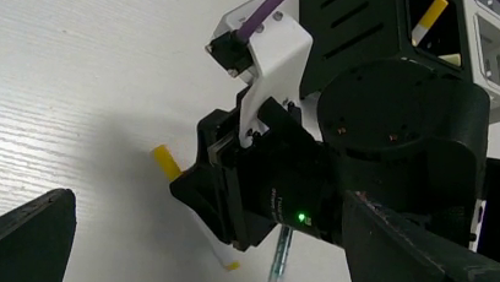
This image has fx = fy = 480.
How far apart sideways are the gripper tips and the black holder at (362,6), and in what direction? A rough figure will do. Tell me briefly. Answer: Probably 14 cm right.
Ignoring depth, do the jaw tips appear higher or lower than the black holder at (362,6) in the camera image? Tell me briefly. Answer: In the camera image, the jaw tips appear lower than the black holder at (362,6).
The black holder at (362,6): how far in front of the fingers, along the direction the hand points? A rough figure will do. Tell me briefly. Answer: 31 cm ahead.
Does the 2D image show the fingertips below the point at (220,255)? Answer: No.
